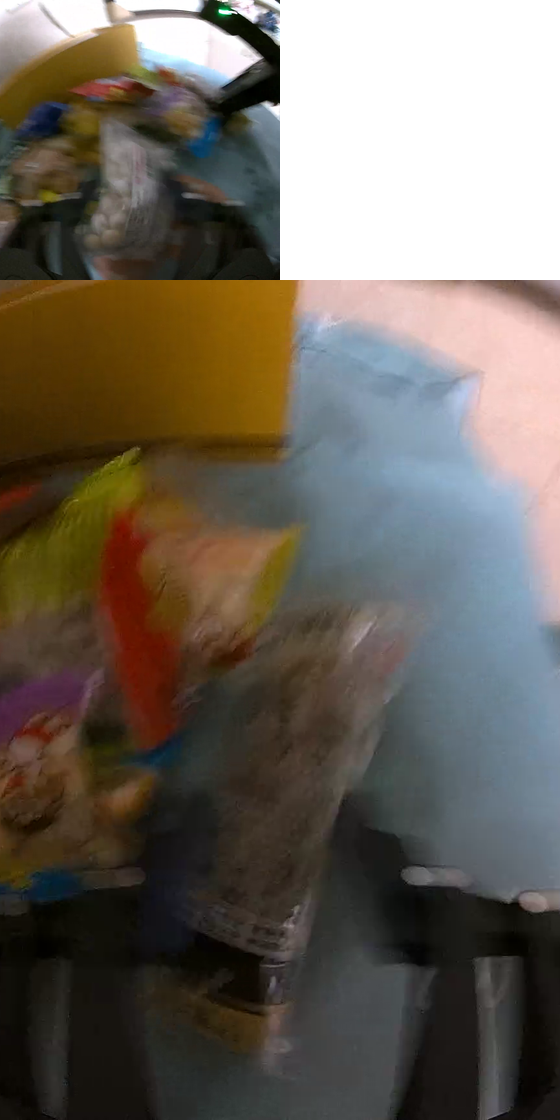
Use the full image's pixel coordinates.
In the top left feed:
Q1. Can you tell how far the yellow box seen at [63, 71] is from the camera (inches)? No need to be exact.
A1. Close to 7 in.

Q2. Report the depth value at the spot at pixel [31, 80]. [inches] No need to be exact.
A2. I'd estimate 6 in.

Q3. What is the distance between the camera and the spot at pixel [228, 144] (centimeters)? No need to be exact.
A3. 14 cm from the camera.

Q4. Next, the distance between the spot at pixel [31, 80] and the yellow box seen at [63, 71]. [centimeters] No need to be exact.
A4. It's about 6 cm.

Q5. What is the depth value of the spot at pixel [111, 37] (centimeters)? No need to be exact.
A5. The camera is 19 cm from the spot at pixel [111, 37].

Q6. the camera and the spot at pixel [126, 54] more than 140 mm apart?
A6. Yes

